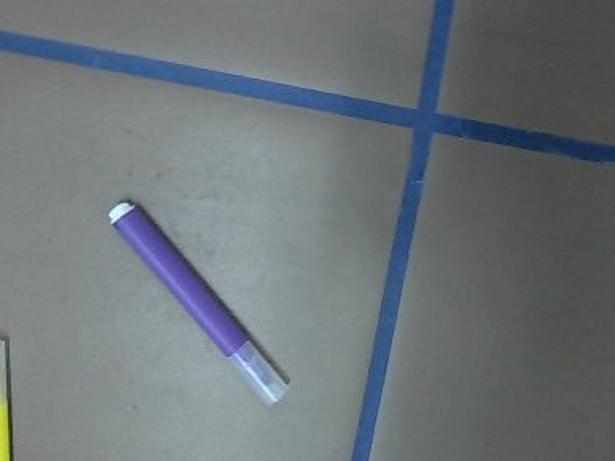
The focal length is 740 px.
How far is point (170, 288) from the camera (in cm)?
39.4
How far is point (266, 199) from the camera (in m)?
0.395
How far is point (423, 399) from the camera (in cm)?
41.9
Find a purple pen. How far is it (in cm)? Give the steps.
Location: (133, 223)
Edge pixels: (117, 205), (281, 397)
Size in the image = √((281 - 117)² + (397 - 205)²) = 253 px
Physical size ≈ 13.5 cm
Distance = focal length · physical size / size in the image = 740 · 13.5 / 253 = 39.5 cm
